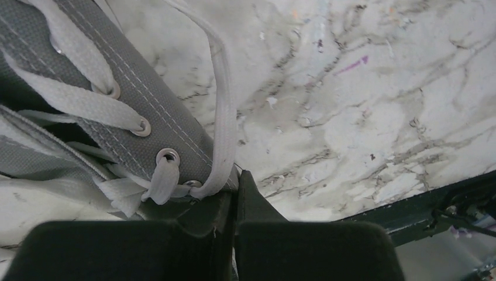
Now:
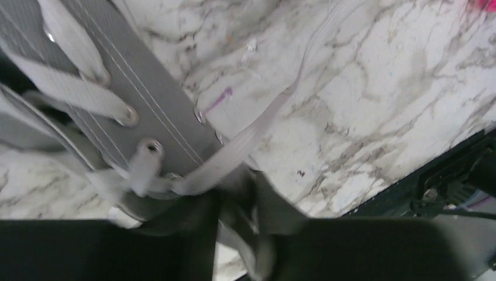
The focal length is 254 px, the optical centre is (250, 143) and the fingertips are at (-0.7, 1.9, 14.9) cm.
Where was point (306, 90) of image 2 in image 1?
[417, 80]
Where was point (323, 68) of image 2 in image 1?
[439, 65]
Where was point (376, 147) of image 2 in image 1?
[435, 153]
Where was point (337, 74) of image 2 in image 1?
[445, 74]
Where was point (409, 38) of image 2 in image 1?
out of view
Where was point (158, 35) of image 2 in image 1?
out of view
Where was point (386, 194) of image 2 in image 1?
[418, 199]
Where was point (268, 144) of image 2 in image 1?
[365, 120]
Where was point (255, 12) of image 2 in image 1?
out of view
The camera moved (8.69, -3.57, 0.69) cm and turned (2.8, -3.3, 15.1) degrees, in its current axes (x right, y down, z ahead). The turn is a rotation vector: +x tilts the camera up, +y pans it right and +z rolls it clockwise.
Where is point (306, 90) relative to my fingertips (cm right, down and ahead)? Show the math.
Same point in image 1: (417, 80)
Lens distortion: small
Corrected for the turn = (417, 80) rotated by (-2.8, 3.3, -15.1) degrees = (414, 47)
Parallax in x = 414 − 306 = 108 px
Pixels from centre = 414 − 250 = 164 px
Depth = (focal length × move right − pixels from centre × move ahead) ÷ parallax = (254 × 8.69 − 164 × 0.69) ÷ 108 = (2207.26 − 113.16) ÷ 108 = 2094.1 ÷ 108 = 19.4 cm
Right of the camera = (x − centre x) × depth ÷ focal length = (306 − 250) × 19.4 ÷ 254 = 4.3 cm
Down from the camera = (y − centre y) × depth ÷ focal length = (90 − 143) × 19.4 ÷ 254 = -4.0 cm
From the fingertips = (right, down, depth) − fingertips = (4.3, -4.0, 19.4) − (-0.7, 1.9, 14.9) = (5.0, -5.9, 4.5) cm
If I closed now, would that point be between the fingertips? no
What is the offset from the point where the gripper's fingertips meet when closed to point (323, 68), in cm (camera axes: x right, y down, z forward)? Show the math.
Same point in image 1: (439, 65)
Lens distortion: small
Corrected for the turn = (439, 65) rotated by (-2.8, 3.3, -15.1) degrees = (432, 26)
Parallax in x = 432 − 323 = 109 px
Pixels from centre = 432 − 250 = 182 px
Depth = (focal length × move right − pixels from centre × move ahead) ÷ parallax = (254 × 8.69 − 182 × 0.69) ÷ 109 = (2207.26 − 125.58) ÷ 109 = 2081.68 ÷ 109 = 19.1 cm
Right of the camera = (x − centre x) × depth ÷ focal length = (323 − 250) × 19.1 ÷ 254 = 5.5 cm
Down from the camera = (y − centre y) × depth ÷ focal length = (68 − 143) × 19.1 ÷ 254 = -5.6 cm
From the fingertips = (right, down, depth) − fingertips = (5.5, -5.6, 19.1) − (-0.7, 1.9, 14.9) = (6.2, -7.5, 4.2) cm
If I closed now, would that point be between the fingertips? no
